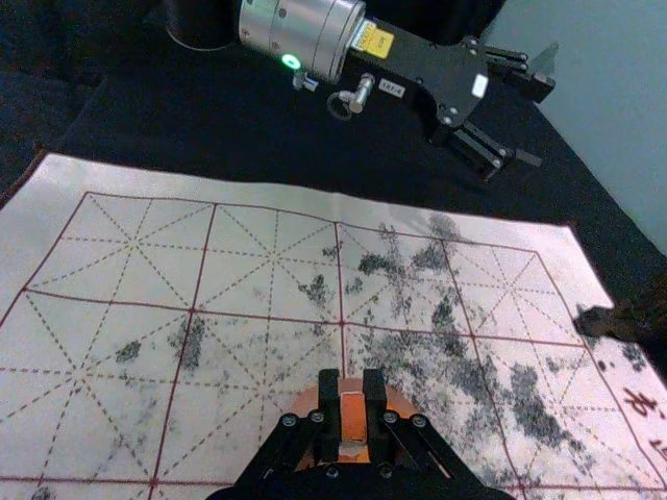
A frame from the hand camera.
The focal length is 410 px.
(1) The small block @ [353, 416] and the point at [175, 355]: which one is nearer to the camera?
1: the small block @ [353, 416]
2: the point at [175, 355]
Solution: 1
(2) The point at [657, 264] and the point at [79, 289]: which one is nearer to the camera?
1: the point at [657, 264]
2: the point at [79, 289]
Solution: 2
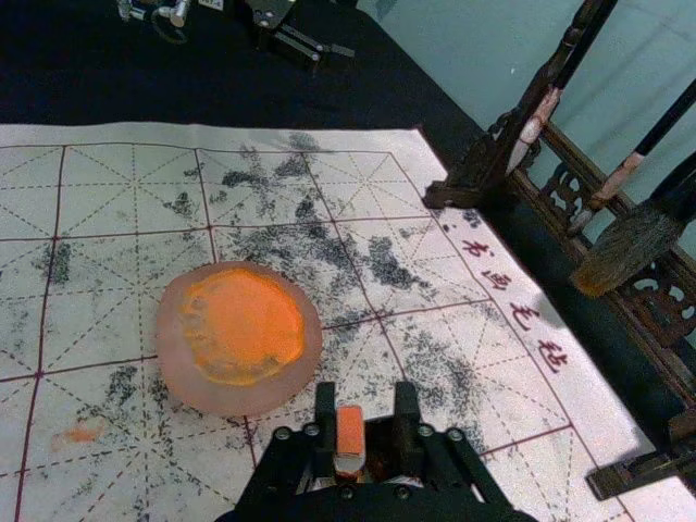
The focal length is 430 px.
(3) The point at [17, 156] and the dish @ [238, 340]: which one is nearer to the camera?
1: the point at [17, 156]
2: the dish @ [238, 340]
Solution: 2
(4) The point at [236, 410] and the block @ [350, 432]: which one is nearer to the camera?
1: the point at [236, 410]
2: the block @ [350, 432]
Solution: 2
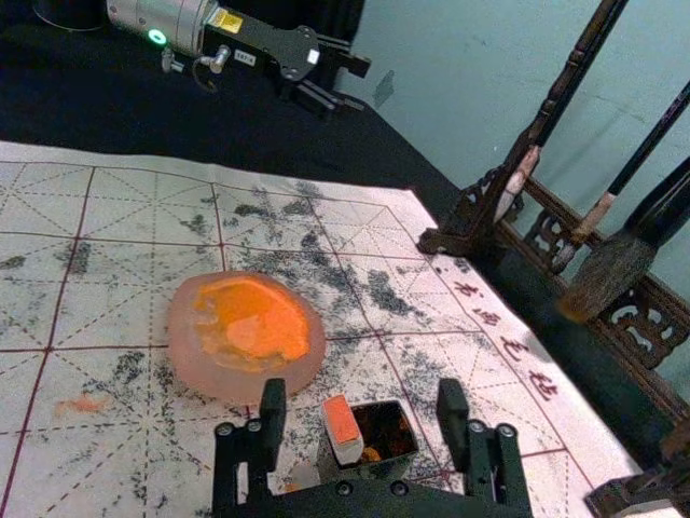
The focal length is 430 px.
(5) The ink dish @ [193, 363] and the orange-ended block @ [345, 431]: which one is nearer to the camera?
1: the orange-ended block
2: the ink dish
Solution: 1
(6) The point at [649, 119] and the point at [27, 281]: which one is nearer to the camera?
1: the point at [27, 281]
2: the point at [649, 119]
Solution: 1
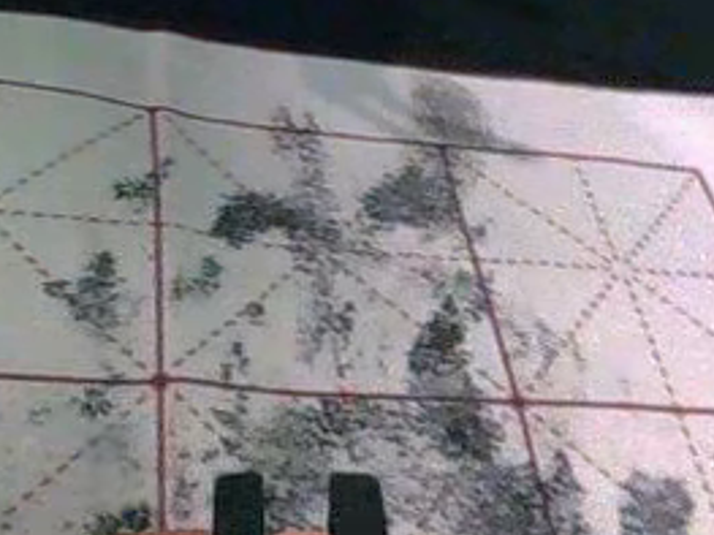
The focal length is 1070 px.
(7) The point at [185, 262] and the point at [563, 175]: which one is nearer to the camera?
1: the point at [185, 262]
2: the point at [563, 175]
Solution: 1
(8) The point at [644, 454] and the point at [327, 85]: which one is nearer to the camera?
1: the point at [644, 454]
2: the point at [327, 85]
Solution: 1
